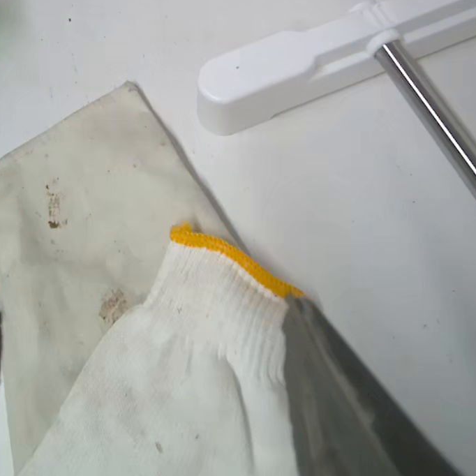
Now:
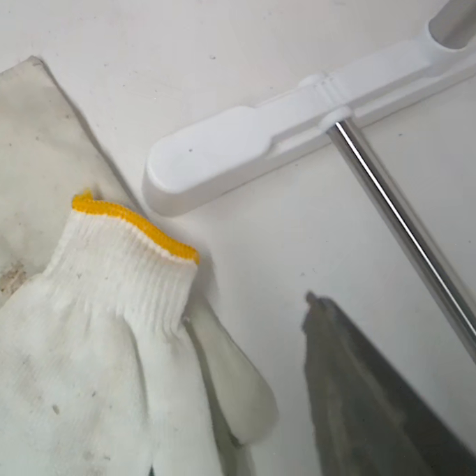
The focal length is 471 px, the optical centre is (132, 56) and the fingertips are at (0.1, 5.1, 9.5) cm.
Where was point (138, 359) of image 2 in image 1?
[242, 404]
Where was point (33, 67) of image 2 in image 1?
[129, 93]
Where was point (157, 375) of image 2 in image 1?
[262, 424]
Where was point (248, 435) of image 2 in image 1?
out of view
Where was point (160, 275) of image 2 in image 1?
[263, 317]
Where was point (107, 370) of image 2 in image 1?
[210, 413]
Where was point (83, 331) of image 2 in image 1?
[184, 369]
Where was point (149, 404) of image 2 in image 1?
[254, 453]
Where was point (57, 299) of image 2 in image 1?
[158, 333]
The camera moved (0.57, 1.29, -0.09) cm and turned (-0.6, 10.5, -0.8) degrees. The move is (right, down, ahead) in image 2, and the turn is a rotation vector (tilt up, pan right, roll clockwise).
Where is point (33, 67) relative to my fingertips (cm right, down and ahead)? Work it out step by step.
Same point in image 1: (129, 93)
Lens distortion: small, but non-square pixels can throw off triangulation
Depth by eye ~ 32.5 cm
Right of the camera = (x - centre x) * depth / focal length = (33 - 132) * 32.5 / 471 = -6.8 cm
Down from the camera = (y - centre y) * depth / focal length = (67 - 56) * 32.5 / 471 = 0.8 cm
From the fingertips = (right, down, depth) - fingertips = (-6.8, 0.8, 32.5) - (0.1, 5.1, 9.5) = (-6.9, -4.3, 23.0) cm
Between the fingers? no
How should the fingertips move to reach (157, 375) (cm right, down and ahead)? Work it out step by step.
Same point in image 1: (262, 424)
Lens distortion: small, but non-square pixels can throw off triangulation
Depth by eye ~ 22.9 cm
Right of the camera ~ 1.2 cm
Down from the camera ~ 14.5 cm
From the fingertips = (right, down, depth) - fingertips = (1.2, 14.5, 22.9) - (0.1, 5.1, 9.5) = (1.1, 9.4, 13.4) cm
Between the fingers? no
